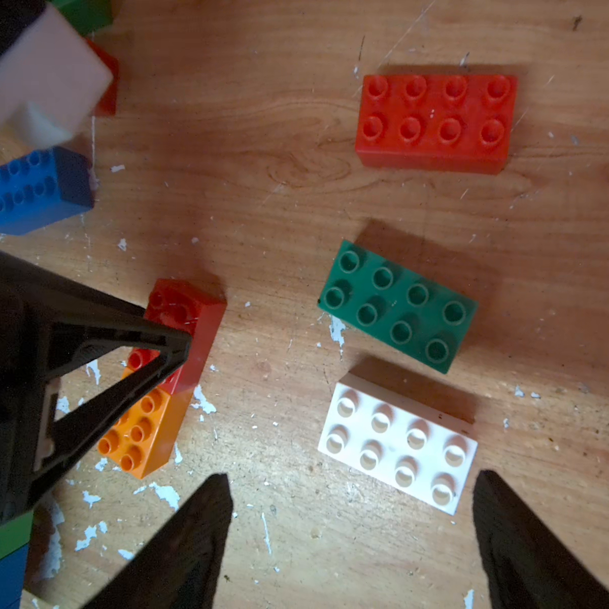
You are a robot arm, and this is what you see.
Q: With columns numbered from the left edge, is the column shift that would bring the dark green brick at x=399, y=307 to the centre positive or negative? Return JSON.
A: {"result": "negative"}
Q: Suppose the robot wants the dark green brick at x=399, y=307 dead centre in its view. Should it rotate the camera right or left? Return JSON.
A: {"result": "right"}
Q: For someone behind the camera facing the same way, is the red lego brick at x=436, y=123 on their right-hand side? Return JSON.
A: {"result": "yes"}
